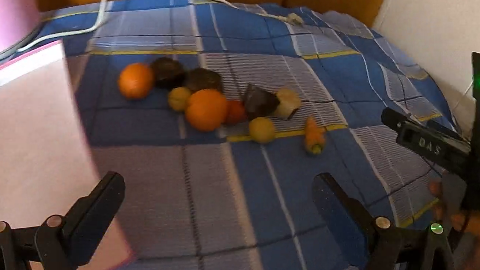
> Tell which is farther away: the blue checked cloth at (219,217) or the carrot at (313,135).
carrot
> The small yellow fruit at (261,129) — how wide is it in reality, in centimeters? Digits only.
2.6
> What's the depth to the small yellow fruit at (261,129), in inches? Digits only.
8.5
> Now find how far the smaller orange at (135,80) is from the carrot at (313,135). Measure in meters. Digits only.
0.195
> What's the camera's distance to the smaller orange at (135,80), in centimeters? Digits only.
22.1
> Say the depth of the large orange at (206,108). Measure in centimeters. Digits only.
20.7
